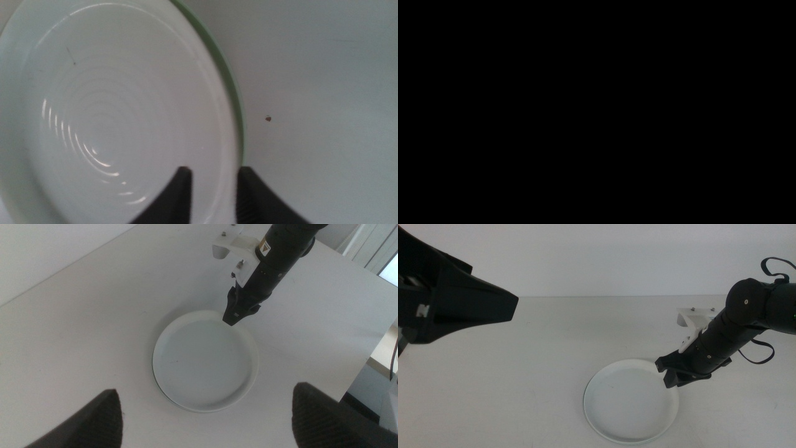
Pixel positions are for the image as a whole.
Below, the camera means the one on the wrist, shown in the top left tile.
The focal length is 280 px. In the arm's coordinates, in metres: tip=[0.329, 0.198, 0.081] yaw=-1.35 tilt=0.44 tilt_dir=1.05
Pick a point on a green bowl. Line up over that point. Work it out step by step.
Green bowl: at (231, 88)
Where the gripper would land: (243, 154)
Error right in the picture ≈ -0.008 m
Error up in the picture ≈ 0.043 m
Picture right, in the arm's axes = (cos(yaw), sin(yaw)) = (cos(-1.35), sin(-1.35)) = (0.219, -0.976)
Picture up, in the arm's axes = (-sin(yaw), cos(yaw)) = (0.976, 0.219)
Move = error right · picture right + error up · picture up = -0.008 · (0.219, -0.976) + 0.043 · (0.976, 0.219) = (0.040, 0.017) m
New position = tip + move = (0.329, 0.198) + (0.040, 0.017) = (0.369, 0.215) m
Distance to move = √(0.040² + 0.017²) = 0.043 m
Already lined up (within 0.02 m)? 0.043 ≥ 0.02, so no
